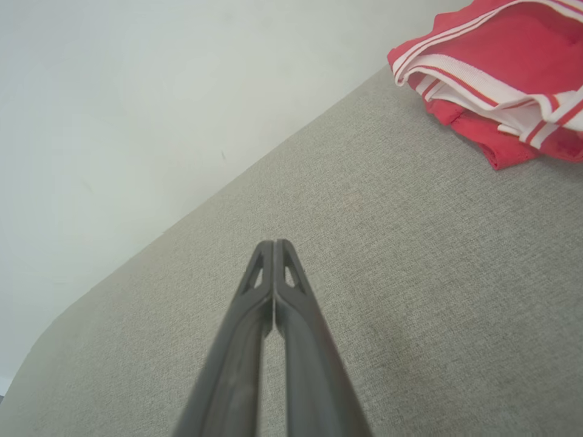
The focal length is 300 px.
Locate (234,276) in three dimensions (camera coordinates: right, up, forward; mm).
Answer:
(-53, -54, 275)

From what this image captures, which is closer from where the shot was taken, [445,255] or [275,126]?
[445,255]

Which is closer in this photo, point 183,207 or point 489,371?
point 489,371

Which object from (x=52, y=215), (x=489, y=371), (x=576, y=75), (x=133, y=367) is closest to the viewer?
(x=489, y=371)

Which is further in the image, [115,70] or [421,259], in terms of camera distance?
[115,70]

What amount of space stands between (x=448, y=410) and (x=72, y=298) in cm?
90.7

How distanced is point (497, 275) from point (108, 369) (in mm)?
357

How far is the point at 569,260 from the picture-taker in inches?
5.63

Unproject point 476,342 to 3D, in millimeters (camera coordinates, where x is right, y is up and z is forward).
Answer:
(91, -61, 142)

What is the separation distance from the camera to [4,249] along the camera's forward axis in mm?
651

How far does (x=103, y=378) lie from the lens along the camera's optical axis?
0.952ft

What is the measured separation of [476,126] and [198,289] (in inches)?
10.75

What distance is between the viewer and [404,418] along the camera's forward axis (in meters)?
0.138

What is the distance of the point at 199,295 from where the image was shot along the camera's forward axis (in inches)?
11.28

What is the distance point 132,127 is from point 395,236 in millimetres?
549

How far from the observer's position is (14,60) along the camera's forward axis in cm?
48.1

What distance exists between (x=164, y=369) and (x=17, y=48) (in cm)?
57.3

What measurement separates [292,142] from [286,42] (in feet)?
0.730

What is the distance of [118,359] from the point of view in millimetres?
298

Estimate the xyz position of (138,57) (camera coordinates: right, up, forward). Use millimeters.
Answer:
(-257, 269, 510)

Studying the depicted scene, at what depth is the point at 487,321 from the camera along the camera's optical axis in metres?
0.145

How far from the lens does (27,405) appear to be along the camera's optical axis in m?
0.353

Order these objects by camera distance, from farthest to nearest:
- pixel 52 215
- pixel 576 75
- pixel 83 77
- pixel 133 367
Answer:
pixel 52 215, pixel 83 77, pixel 133 367, pixel 576 75
